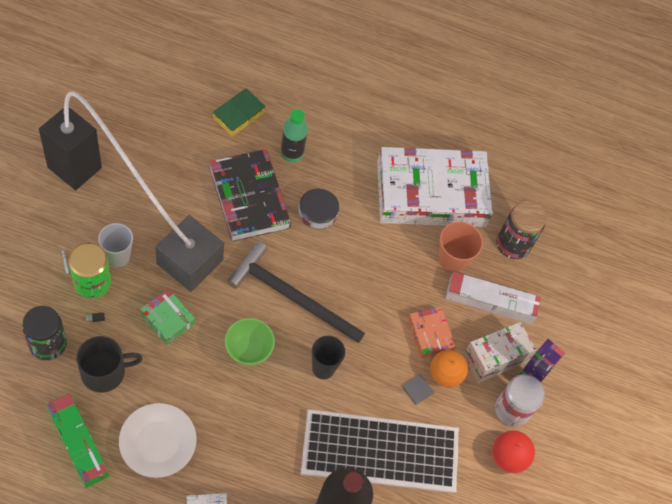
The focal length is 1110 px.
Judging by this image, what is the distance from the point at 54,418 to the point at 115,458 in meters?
0.14

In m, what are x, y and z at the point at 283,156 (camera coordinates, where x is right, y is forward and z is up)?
(-0.114, 2.420, 0.209)

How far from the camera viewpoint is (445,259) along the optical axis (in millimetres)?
2305

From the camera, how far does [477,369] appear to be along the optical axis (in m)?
2.22

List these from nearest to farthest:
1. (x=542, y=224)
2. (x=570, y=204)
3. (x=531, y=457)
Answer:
(x=531, y=457) < (x=542, y=224) < (x=570, y=204)

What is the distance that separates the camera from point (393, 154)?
2395 millimetres

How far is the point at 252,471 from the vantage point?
6.923 ft

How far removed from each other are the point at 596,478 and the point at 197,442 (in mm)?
785

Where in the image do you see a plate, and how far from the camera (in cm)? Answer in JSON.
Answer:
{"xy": [157, 440], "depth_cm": 211.2}

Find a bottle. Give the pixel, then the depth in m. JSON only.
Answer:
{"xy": [346, 488], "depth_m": 1.809}

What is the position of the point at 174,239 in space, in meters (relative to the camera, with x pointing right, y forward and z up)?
(-0.323, 2.217, 0.025)

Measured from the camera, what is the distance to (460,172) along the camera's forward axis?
7.853ft

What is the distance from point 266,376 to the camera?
2.20m

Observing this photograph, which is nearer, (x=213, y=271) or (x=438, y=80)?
(x=213, y=271)

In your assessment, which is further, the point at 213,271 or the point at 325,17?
the point at 325,17

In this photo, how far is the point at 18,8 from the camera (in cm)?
252.8

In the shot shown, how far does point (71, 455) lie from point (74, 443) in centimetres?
2.3

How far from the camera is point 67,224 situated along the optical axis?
2298 millimetres

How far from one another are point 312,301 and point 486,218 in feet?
1.40
